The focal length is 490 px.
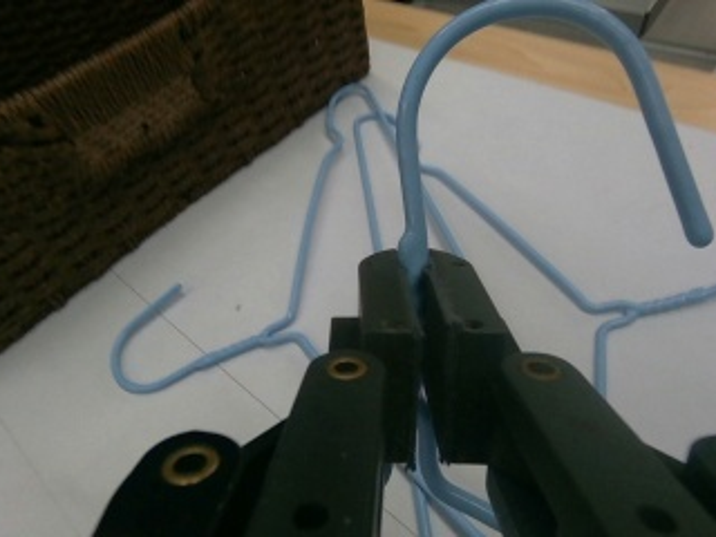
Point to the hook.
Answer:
[647, 99]

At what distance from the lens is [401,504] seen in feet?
0.658

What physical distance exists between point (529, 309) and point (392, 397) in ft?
0.614

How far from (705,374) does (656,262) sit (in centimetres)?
6.3

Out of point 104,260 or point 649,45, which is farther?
point 649,45

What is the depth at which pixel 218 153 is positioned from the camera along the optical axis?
32.8 cm

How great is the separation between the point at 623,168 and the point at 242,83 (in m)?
0.246

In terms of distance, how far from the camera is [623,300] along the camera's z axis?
0.237 meters

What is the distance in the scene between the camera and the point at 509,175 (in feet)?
1.000

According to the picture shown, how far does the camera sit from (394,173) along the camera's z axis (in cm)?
32.3

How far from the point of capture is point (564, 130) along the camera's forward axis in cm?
32.2

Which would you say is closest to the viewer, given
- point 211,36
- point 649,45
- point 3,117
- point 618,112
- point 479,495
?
point 479,495

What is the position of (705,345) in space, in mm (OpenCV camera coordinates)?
(161, 36, 220)

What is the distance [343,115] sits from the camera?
1.216 feet

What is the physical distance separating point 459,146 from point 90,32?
0.376 meters

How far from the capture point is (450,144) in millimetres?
332

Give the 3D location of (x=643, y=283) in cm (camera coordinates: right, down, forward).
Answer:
(14.6, 0.7, 24.4)

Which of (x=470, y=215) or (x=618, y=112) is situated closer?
(x=470, y=215)
